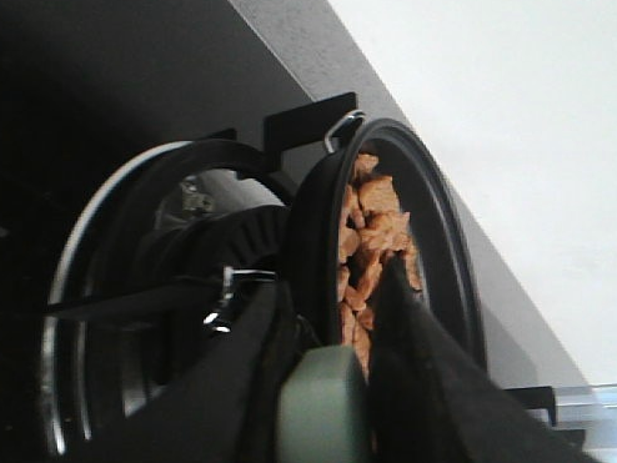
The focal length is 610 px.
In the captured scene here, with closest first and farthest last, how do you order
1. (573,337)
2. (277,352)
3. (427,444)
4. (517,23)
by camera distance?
(427,444)
(277,352)
(517,23)
(573,337)

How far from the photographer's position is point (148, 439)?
0.07 meters

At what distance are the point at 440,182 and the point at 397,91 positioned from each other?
0.788 feet

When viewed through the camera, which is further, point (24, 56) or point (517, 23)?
point (517, 23)

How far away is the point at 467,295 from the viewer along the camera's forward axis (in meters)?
0.30

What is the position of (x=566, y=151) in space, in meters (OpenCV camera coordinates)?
(0.238, -0.074, 0.552)

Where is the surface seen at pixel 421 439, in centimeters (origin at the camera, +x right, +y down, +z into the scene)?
(1.5, 2.7, 8.2)

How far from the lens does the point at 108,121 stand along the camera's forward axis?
236mm

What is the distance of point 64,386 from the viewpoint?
0.629 ft

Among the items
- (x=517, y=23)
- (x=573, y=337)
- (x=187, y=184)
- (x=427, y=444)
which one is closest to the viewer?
(x=427, y=444)

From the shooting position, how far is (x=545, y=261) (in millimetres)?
738

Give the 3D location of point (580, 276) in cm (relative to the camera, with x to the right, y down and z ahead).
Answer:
(34.4, 5.7, 76.6)

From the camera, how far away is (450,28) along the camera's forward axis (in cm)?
43.9

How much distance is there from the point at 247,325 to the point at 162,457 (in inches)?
1.62

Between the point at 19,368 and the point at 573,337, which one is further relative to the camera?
the point at 573,337

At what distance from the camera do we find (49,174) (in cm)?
21.0

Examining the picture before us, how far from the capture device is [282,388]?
10.0cm

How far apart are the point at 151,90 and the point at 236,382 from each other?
0.671 feet

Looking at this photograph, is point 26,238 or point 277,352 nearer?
point 277,352

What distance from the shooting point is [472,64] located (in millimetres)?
470

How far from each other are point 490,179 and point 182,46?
0.40m

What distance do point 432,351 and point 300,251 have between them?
112 mm

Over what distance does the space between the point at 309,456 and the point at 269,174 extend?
0.672 feet
